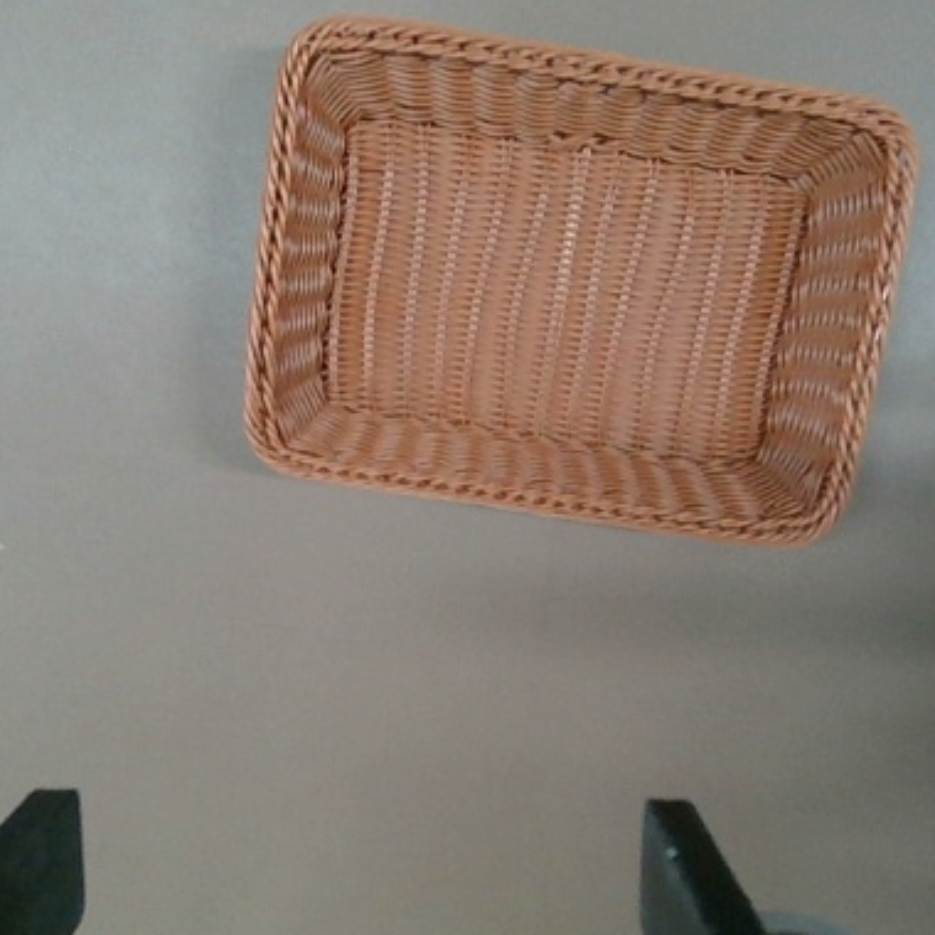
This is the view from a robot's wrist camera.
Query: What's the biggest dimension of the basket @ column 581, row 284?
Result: Roughly 0.345 m.
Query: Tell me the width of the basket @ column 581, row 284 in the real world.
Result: Roughly 0.246 m.
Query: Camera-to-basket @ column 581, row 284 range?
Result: Roughly 0.575 m.
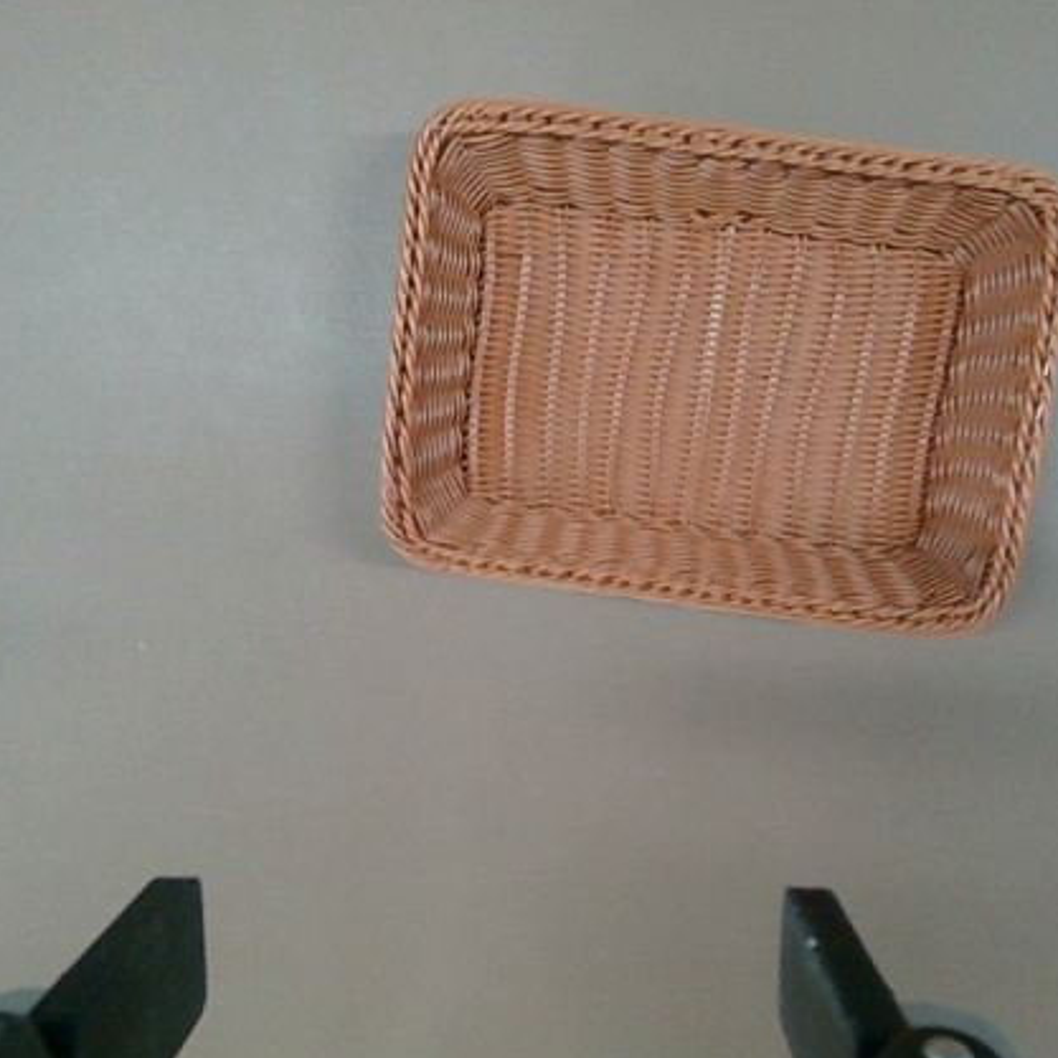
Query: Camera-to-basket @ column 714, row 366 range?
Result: Roughly 0.572 m.
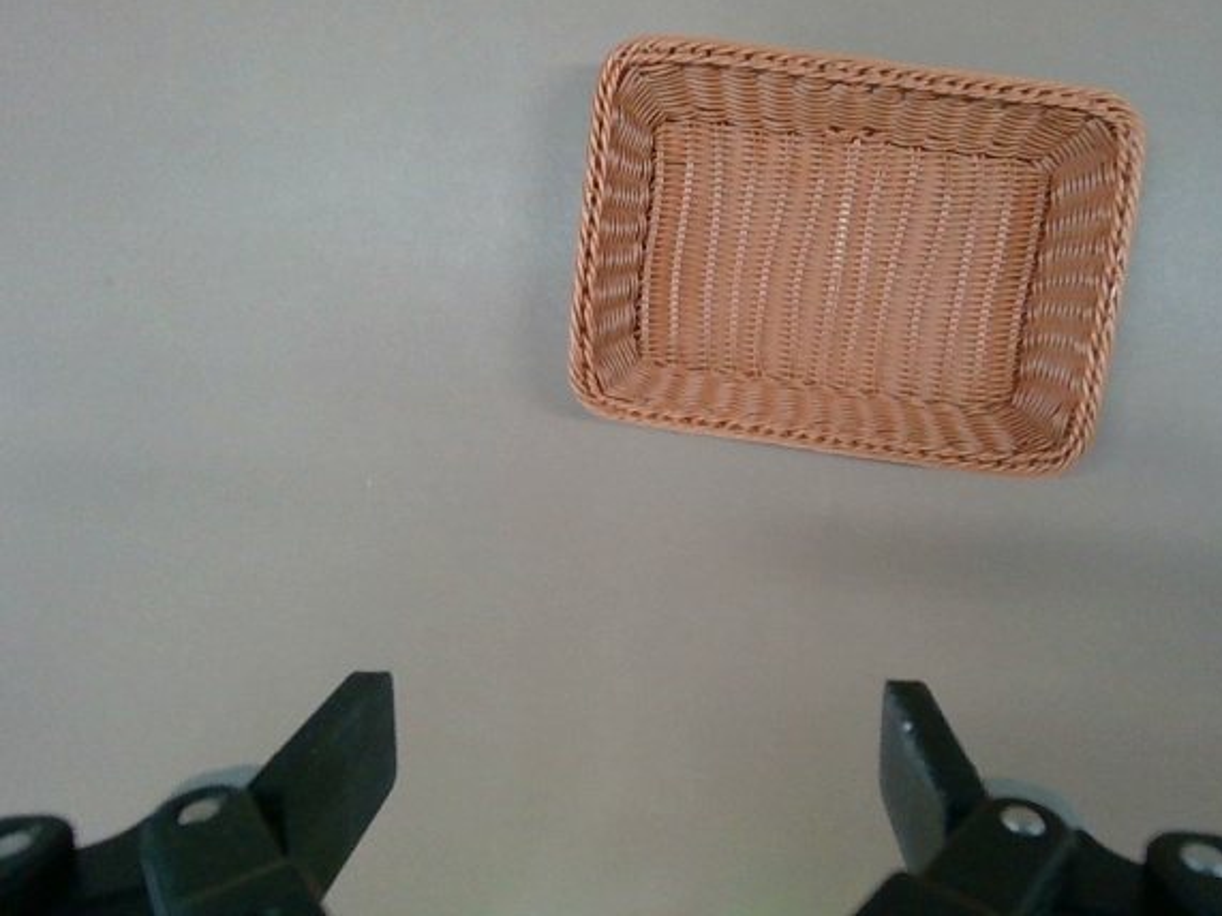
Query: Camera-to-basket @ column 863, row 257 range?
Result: Roughly 0.585 m.
